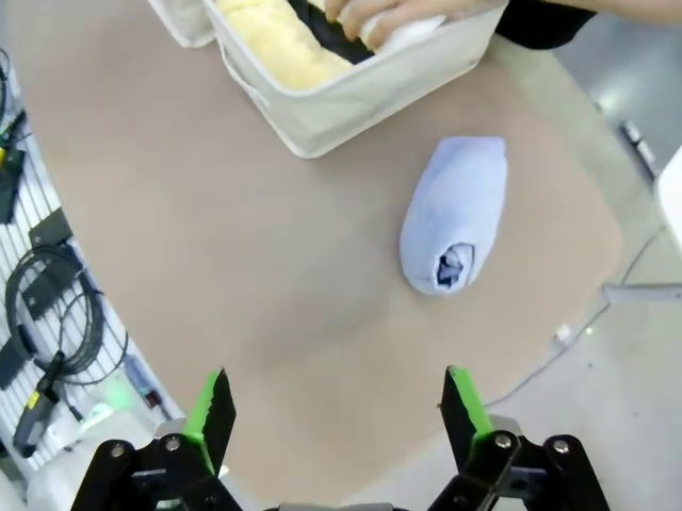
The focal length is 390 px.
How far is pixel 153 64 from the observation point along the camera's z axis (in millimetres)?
439

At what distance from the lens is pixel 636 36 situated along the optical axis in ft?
4.786

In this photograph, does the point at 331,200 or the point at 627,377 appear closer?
the point at 331,200

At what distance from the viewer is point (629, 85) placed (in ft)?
4.683

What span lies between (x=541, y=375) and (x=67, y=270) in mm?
1555

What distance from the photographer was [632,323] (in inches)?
54.39

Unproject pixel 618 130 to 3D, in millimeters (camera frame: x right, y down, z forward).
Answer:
(1293, -623, 1407)

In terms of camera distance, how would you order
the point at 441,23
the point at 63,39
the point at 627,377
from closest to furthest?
the point at 441,23 < the point at 63,39 < the point at 627,377

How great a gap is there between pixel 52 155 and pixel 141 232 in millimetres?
206

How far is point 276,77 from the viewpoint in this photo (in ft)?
1.143

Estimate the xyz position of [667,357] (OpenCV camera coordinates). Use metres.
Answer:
(1.601, 0.460, 1.376)

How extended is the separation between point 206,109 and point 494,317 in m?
0.431

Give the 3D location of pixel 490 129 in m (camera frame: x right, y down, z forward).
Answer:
(0.187, -0.169, 0.442)

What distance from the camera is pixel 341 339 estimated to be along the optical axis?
16.50 inches

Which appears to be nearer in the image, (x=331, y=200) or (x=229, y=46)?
(x=229, y=46)

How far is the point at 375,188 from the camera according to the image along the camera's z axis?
43.2 cm

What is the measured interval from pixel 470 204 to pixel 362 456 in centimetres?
30.1

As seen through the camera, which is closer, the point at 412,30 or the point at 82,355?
the point at 412,30

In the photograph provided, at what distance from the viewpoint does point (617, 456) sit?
52.61 inches

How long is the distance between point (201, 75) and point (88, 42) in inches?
9.38

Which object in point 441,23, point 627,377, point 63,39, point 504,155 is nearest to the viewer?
point 441,23

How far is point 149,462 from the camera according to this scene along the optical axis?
9.5 centimetres

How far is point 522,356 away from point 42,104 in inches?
30.26
